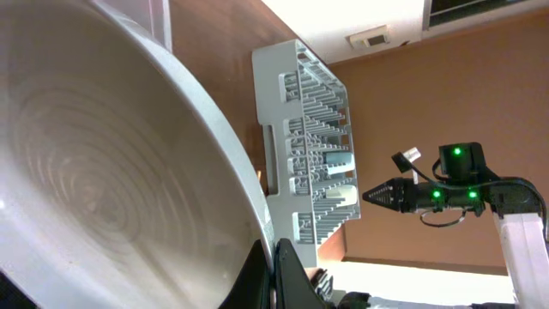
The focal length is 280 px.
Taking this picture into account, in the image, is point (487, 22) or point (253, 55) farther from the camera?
point (487, 22)

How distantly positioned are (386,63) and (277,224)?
80.0 cm

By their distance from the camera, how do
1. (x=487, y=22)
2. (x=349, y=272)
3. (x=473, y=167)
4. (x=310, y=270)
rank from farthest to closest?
(x=349, y=272) → (x=487, y=22) → (x=310, y=270) → (x=473, y=167)

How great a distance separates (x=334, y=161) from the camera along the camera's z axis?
0.881m

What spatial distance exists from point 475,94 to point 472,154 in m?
0.546

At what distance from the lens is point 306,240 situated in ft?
1.816

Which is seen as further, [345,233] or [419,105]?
[345,233]

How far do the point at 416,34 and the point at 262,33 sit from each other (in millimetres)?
610

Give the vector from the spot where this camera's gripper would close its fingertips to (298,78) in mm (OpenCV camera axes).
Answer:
(47, -185, 455)

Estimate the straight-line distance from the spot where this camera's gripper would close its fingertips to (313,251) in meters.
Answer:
0.481

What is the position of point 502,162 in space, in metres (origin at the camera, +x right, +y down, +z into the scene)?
(0.747, 0.024, 0.910)

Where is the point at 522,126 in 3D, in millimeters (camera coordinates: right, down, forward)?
(795, -92, 887)

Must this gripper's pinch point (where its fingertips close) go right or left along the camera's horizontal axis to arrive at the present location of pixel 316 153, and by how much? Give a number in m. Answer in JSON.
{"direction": "right", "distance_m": 0.120}

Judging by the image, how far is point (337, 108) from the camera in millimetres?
840

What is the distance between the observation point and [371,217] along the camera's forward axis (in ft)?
3.593

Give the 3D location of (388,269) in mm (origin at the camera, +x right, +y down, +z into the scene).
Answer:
(433, 438, 1067)

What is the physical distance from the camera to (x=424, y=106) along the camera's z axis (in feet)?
3.283

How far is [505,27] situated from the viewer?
90.4cm

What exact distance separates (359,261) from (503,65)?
2.797 feet

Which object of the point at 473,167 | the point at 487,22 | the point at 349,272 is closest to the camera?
the point at 473,167

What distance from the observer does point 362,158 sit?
109.7 cm

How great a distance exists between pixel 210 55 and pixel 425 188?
475 millimetres

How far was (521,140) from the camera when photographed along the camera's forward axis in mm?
889

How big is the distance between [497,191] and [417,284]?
68.2cm

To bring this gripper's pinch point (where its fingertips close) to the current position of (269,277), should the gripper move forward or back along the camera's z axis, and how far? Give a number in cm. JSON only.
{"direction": "back", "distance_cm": 2.1}

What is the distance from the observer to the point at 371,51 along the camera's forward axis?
104.0cm

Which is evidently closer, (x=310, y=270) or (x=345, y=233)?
(x=310, y=270)
